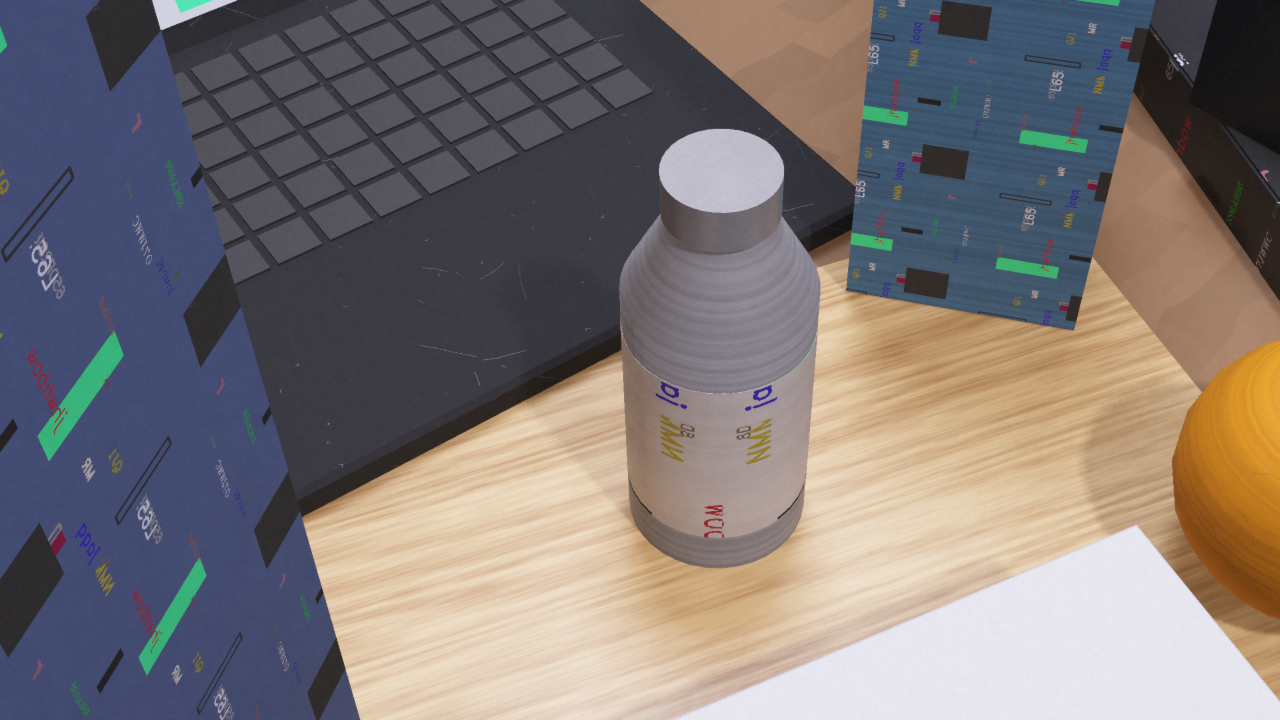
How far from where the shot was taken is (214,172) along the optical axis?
1.922ft

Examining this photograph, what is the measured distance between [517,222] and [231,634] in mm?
258

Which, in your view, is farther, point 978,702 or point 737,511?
point 737,511

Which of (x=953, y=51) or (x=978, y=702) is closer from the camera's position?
(x=978, y=702)

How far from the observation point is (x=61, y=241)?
0.246m

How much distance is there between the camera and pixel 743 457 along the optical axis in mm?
449

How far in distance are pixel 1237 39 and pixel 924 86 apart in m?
0.124

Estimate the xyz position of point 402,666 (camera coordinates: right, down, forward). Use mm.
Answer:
(-65, 84, 467)

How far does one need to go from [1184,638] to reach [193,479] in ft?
0.752

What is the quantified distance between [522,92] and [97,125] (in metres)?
0.369

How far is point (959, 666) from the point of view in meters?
0.390

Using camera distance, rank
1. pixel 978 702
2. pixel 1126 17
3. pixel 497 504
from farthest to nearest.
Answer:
pixel 497 504
pixel 1126 17
pixel 978 702

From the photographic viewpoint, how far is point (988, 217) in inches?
20.37

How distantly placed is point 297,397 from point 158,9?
0.628ft

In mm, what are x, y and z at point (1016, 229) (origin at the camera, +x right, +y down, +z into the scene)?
(115, -40, 518)

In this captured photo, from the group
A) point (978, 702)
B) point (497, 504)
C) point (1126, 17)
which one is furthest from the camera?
point (497, 504)

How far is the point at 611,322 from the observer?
536 millimetres

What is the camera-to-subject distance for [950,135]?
49.8 cm

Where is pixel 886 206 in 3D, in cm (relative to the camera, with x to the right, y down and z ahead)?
(7.6, -4.7, 52.5)

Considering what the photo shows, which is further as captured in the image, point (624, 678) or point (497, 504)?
point (497, 504)

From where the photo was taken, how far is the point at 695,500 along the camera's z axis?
1.520 feet

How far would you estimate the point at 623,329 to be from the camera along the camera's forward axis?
440 millimetres

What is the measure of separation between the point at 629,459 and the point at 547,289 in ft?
0.289
